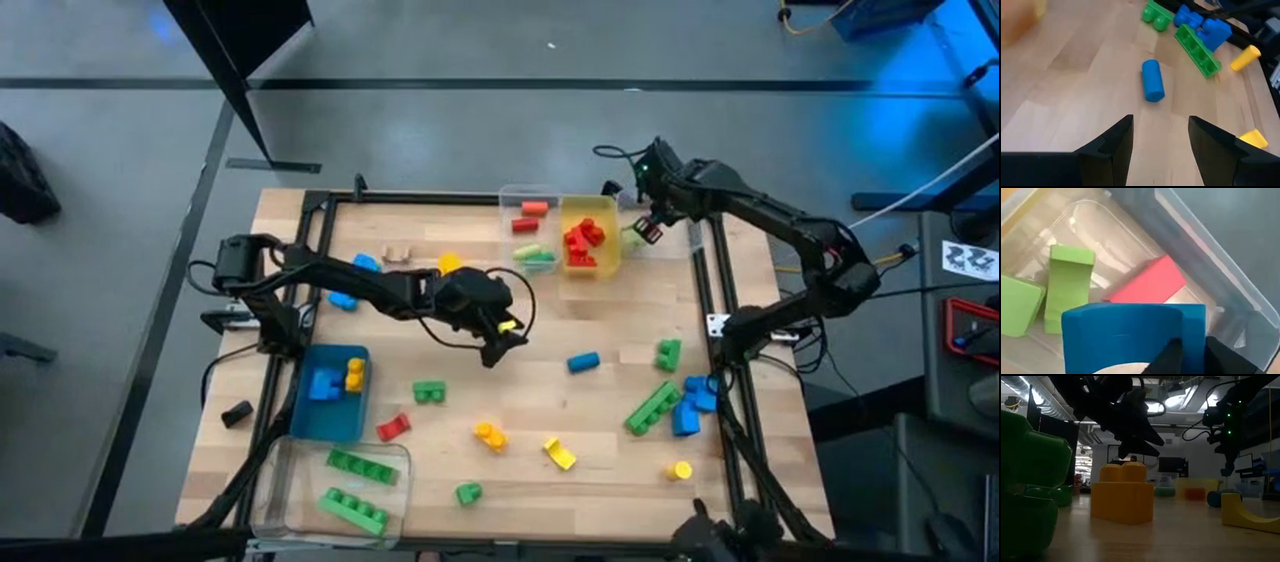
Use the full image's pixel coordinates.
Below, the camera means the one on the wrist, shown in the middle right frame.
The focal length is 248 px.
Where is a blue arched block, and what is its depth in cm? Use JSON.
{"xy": [1123, 343], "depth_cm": 12.1}
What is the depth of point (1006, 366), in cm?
18.8
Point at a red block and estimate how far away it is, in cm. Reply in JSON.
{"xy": [1148, 281], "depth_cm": 19.2}
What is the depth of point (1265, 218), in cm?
136.7
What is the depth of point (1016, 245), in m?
0.173
